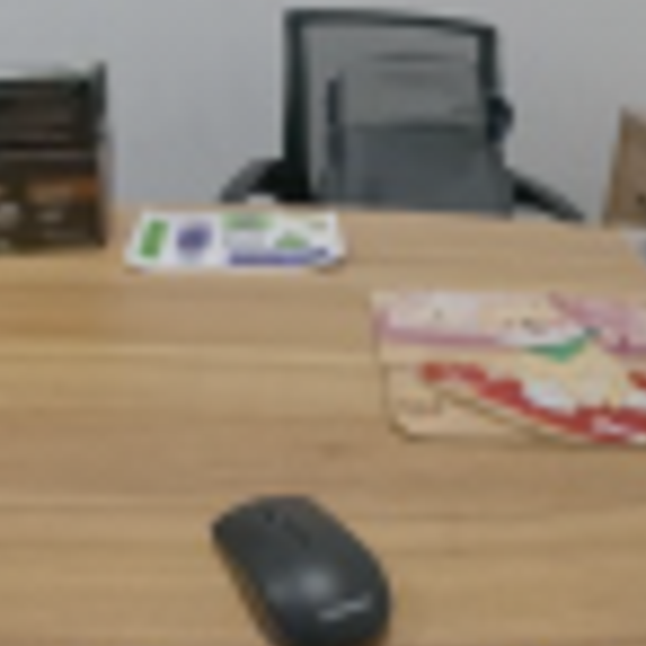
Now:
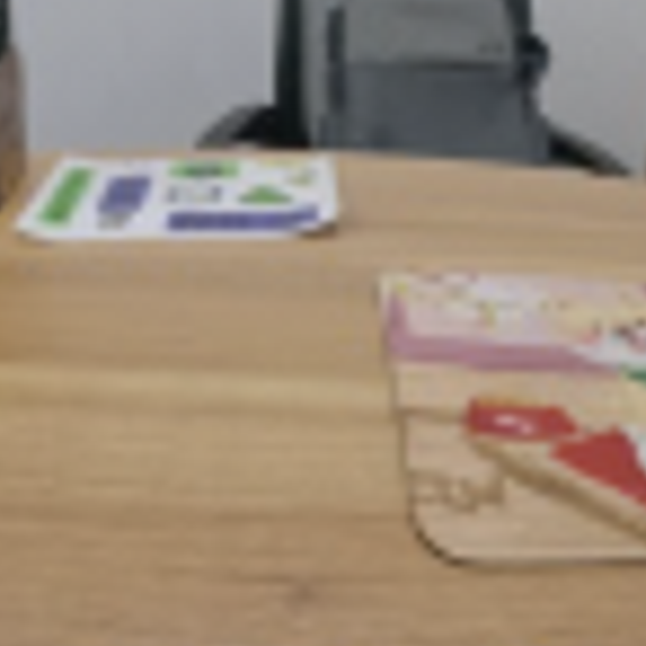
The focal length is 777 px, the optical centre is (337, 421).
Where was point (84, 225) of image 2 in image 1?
[169, 259]
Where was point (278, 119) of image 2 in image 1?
[287, 171]
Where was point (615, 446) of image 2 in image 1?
[511, 386]
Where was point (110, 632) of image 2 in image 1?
[231, 469]
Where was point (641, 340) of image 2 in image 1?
[538, 329]
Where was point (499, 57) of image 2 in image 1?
[471, 119]
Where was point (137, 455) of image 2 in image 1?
[233, 390]
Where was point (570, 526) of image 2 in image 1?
[479, 423]
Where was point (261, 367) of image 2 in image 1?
[300, 345]
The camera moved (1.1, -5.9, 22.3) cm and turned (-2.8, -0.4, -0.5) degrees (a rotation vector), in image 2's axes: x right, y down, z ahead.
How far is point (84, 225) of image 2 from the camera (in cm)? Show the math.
In image 1: (169, 259)
Lens distortion: too large to triangulate
Depth by eye: about 44.4 cm
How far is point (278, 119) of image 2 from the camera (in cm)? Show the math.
In image 1: (287, 171)
Lens distortion: too large to triangulate
Depth by eye: about 118.0 cm
